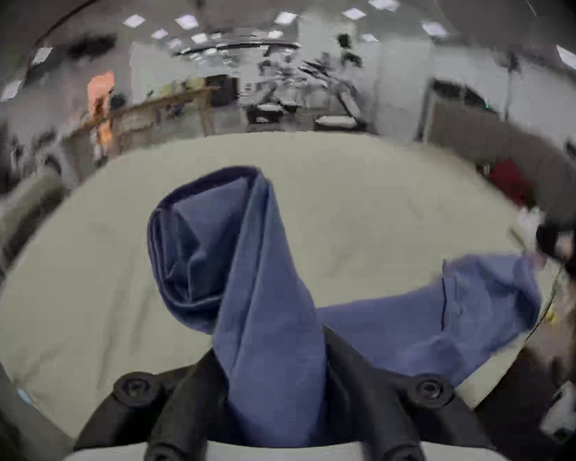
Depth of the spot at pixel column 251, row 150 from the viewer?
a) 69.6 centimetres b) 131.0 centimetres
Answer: a) 69.6 centimetres
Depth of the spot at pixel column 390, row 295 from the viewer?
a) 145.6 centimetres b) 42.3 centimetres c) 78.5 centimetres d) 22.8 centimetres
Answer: d) 22.8 centimetres
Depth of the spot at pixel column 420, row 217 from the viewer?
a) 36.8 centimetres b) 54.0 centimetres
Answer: a) 36.8 centimetres
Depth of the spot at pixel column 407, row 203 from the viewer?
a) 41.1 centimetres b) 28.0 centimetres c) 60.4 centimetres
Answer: a) 41.1 centimetres
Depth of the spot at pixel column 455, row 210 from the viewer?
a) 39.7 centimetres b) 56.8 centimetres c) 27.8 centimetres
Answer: a) 39.7 centimetres
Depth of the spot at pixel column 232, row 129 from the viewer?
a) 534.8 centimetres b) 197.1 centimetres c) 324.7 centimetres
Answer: c) 324.7 centimetres
